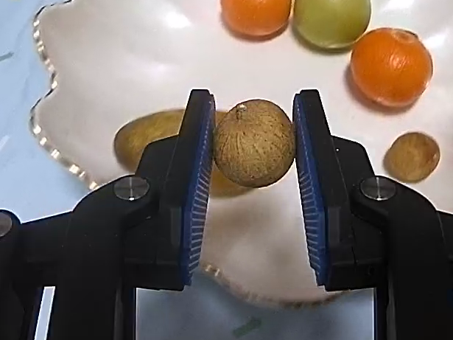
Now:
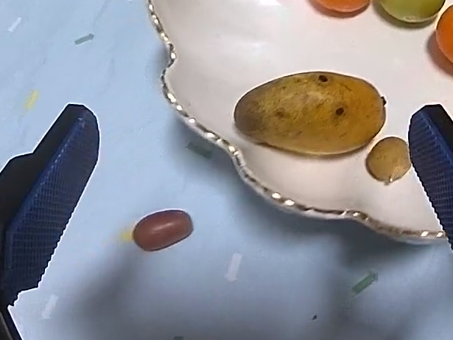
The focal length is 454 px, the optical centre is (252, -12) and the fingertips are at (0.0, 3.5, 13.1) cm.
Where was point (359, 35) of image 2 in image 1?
[272, 61]
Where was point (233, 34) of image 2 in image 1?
[137, 57]
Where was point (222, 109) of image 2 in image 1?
[102, 138]
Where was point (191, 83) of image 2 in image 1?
[70, 113]
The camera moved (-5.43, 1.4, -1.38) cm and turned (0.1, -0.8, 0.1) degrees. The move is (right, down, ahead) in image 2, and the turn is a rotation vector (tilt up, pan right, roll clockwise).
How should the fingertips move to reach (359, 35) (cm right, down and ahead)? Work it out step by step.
Same point in image 1: (272, 61)
Lens distortion: small
Corrected for the turn = (272, 61) rotated by (-0.1, 0.8, -0.1) degrees = (278, 62)
Parallax in x = 278 - 359 = -81 px
Pixels from centre = 278 - 252 = 26 px
Depth = (focal length × move right - pixels from centre × move ahead) / parallax = (454 × (-5.43) - 26 × (-1.38)) / (-81) = (-2465.22 - (-35.88)) / (-81) = -2429.34 / (-81) = 30.0 cm
Right of the camera ≈ 7.3 cm
Down from the camera ≈ 3.2 cm
Offset = (right, down, depth) - fingertips = (7.3, 3.2, 30.0) - (0.0, 3.5, 13.1) = (7.3, -0.3, 16.9) cm
Would the fingertips close on that exact spot? no
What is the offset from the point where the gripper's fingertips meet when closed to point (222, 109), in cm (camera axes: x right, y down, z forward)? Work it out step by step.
Same point in image 1: (102, 138)
Lens distortion: too large to triangulate
Estimated depth ≈ 21.6 cm
Right of the camera ≈ -1.5 cm
Down from the camera ≈ 5.9 cm
Offset = (right, down, depth) - fingertips = (-1.5, 5.9, 21.6) - (0.0, 3.5, 13.1) = (-1.5, 2.4, 8.5) cm
Would the fingertips close on that exact spot? no
